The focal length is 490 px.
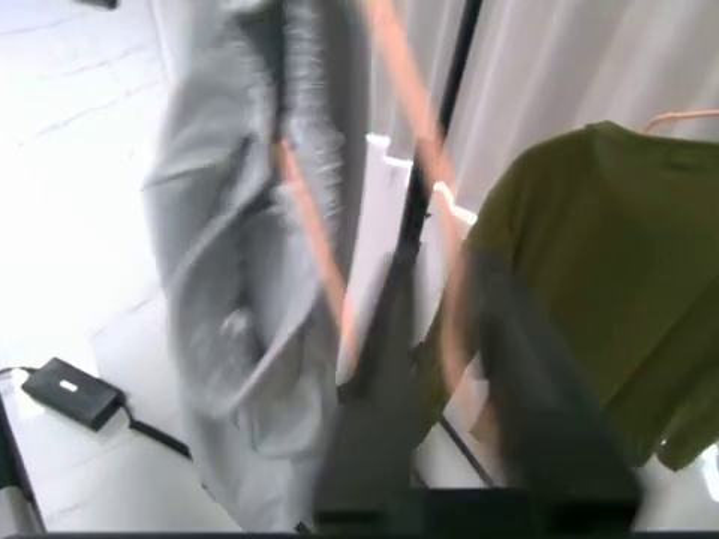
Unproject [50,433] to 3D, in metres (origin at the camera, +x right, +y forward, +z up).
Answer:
(-0.676, 1.124, -0.361)

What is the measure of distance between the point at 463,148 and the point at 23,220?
4.662ft

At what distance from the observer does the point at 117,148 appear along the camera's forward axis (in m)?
1.856

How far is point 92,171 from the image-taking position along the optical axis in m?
1.765

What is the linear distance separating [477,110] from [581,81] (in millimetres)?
410

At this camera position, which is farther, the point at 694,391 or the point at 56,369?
the point at 56,369

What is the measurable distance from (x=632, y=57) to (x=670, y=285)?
2.588ft

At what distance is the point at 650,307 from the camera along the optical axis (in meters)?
0.497

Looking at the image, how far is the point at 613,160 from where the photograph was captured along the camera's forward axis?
0.412 m

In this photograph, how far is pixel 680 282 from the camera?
1.544ft

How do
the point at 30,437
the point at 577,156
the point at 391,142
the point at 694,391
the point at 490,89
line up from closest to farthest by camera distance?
the point at 577,156 → the point at 694,391 → the point at 30,437 → the point at 490,89 → the point at 391,142

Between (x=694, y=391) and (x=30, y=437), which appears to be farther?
(x=30, y=437)

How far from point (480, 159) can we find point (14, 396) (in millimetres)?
1427

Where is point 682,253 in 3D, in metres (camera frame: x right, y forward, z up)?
(0.320, 0.451, 0.016)

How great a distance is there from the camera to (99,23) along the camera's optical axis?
97.30 inches

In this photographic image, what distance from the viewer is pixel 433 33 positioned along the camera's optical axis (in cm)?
155.4

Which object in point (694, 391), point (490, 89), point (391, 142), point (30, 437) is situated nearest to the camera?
point (694, 391)

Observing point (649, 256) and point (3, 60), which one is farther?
point (3, 60)

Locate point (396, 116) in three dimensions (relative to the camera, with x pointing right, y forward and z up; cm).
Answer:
(14.5, 185.8, 59.2)

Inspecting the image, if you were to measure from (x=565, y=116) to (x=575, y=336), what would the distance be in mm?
912

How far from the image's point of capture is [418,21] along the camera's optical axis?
158.2 cm

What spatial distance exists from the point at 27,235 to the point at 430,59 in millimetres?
1364

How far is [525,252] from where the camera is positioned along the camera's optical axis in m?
0.492
